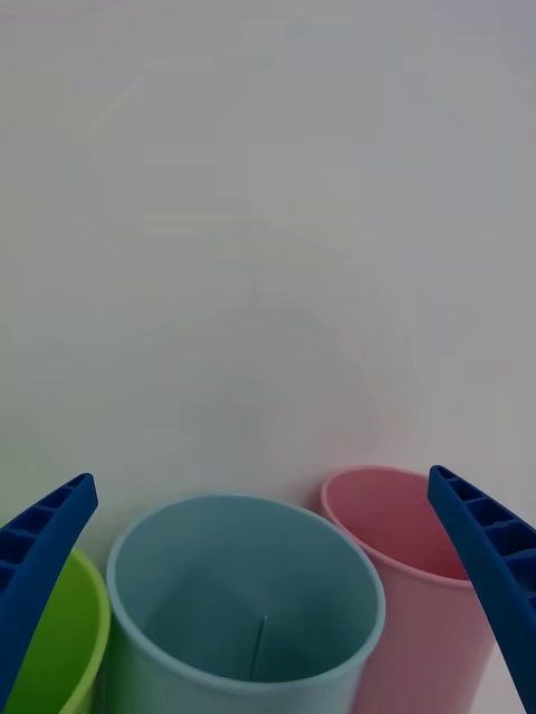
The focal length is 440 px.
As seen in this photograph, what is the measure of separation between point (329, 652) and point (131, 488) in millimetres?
186

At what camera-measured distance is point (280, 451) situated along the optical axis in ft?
1.262

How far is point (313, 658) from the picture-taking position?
329 mm

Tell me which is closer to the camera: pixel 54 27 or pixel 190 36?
pixel 54 27

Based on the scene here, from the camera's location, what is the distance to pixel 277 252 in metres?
0.335

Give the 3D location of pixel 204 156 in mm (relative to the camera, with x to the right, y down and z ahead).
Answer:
(-41, -135, 291)

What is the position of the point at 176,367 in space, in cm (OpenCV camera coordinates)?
(-6.5, 0.6, 31.8)

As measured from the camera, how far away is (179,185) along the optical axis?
0.288m

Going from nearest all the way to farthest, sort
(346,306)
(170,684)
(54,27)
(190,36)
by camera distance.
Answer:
(170,684), (54,27), (190,36), (346,306)

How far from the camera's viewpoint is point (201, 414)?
1.104 ft

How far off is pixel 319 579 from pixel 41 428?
0.737ft

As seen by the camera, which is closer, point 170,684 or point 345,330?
point 170,684

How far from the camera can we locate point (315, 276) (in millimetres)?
357

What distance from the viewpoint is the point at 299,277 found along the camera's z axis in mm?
350

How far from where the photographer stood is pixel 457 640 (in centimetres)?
30.4

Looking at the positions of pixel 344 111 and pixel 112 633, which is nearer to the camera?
pixel 112 633

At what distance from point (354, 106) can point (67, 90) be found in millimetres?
205

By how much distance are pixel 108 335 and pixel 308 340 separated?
0.162 metres

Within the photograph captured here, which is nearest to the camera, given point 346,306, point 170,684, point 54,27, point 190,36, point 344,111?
point 170,684

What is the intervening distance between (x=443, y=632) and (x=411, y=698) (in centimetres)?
6.1

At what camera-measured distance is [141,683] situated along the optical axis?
0.692 feet

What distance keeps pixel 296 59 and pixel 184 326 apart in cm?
20.2

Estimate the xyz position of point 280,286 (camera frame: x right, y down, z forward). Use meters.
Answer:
(0.011, -0.057, 0.344)
